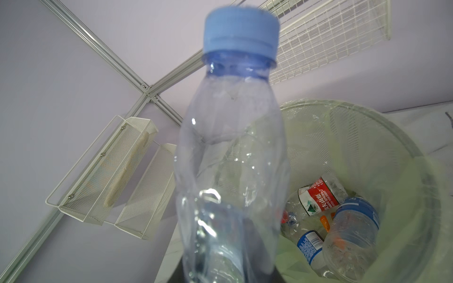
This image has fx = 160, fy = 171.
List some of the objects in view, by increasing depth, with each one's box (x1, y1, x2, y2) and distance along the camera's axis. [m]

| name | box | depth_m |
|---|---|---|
| white wire rack | [46, 116, 158, 225] | 0.527 |
| white wire rack | [115, 144, 176, 240] | 0.616 |

